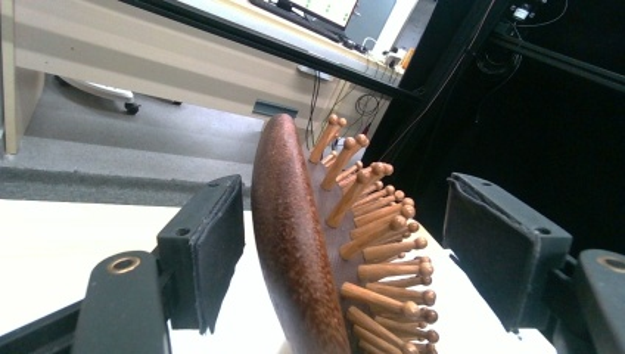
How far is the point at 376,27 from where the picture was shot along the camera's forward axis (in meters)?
4.688

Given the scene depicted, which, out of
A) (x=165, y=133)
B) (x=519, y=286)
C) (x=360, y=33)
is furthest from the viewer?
(x=360, y=33)

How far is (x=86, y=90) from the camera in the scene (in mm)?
1524

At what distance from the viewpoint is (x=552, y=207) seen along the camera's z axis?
1.086 meters

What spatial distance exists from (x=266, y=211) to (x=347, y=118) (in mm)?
1591

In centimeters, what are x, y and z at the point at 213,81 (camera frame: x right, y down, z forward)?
(-39.5, -37.6, 125.8)

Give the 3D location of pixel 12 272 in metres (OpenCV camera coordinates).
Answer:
(-0.209, 0.066, 0.221)

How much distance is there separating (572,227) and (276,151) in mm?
1295

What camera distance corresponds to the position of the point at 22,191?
3.319ft

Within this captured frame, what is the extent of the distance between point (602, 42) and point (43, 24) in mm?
1699

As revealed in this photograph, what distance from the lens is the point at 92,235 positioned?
0.936 feet

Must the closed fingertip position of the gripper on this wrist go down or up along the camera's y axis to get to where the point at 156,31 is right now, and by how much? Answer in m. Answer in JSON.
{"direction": "up", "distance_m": 0.500}

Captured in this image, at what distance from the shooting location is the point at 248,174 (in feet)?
5.327

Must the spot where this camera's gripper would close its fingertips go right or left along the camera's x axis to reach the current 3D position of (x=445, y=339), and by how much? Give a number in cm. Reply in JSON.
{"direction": "right", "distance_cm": 13.3}

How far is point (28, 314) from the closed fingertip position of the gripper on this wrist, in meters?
0.227

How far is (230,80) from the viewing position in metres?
1.281

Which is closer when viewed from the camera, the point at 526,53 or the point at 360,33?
the point at 526,53

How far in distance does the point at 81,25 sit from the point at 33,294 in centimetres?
108.8

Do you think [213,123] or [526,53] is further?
[213,123]

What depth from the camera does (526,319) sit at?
0.072m

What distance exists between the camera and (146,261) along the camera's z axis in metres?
0.064

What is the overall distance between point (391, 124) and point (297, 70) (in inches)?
18.15

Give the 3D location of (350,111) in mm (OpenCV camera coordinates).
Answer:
(184, -329, 1596)

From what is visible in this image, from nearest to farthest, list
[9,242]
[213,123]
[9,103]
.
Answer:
[9,242] → [9,103] → [213,123]

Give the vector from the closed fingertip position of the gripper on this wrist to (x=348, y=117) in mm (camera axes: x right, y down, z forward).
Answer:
(169, -310, 1500)

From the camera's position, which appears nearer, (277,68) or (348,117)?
(277,68)

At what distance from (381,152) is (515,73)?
0.594m
